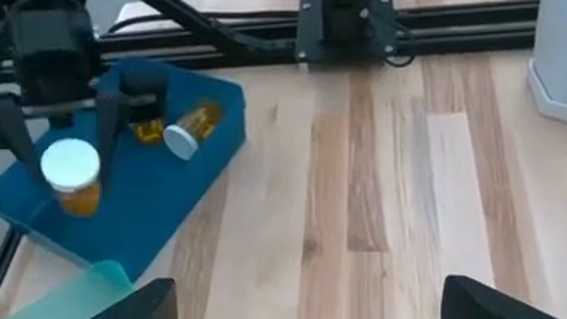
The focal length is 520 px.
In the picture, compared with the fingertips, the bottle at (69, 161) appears higher.
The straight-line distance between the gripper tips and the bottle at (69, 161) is 362 millimetres.
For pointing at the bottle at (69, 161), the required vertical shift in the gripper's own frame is down.
